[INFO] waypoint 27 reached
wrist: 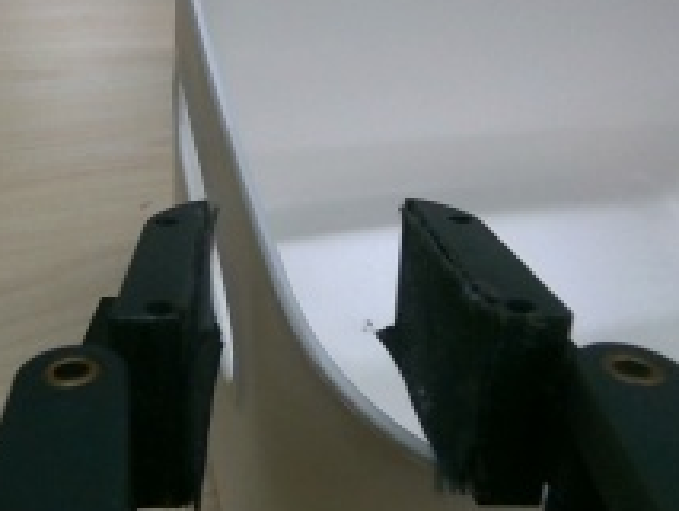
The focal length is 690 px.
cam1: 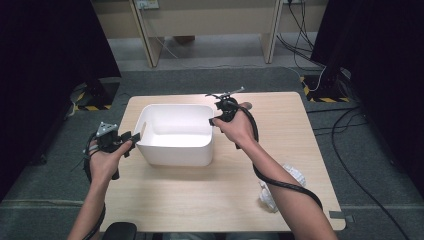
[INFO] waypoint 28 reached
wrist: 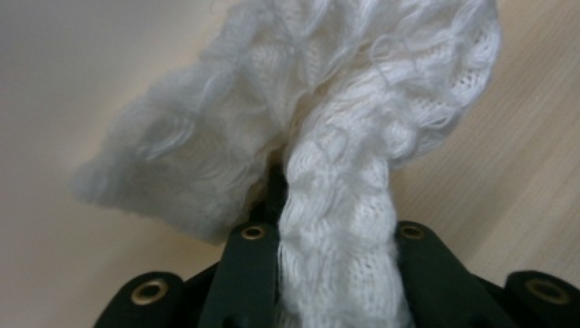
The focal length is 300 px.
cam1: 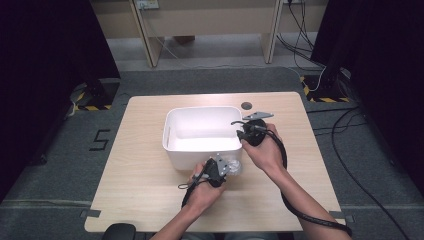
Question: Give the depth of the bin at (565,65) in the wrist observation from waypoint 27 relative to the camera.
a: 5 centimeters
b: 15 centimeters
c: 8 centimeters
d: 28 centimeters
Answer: d

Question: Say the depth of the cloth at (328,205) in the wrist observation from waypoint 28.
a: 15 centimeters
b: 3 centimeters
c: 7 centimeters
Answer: c

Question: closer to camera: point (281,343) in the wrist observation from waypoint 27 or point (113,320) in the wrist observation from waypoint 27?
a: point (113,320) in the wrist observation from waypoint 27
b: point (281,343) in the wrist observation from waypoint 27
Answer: a

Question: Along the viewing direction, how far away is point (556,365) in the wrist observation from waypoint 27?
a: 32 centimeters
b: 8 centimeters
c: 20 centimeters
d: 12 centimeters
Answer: b

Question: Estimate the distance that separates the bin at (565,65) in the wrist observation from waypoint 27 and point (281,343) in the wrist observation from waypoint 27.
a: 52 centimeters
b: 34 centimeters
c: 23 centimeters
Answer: c

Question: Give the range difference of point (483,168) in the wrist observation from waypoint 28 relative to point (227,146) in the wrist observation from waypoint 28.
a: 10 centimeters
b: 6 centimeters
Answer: b

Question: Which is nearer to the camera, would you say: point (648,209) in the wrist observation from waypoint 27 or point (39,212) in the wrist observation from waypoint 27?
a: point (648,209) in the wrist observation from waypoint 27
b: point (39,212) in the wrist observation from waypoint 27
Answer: b

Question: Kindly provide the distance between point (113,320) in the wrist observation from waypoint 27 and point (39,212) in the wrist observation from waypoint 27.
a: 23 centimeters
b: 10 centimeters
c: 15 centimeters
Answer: a

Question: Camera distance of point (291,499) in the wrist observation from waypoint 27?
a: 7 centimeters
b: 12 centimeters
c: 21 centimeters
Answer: b

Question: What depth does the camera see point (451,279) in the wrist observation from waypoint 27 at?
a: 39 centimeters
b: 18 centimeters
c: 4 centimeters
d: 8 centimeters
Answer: d

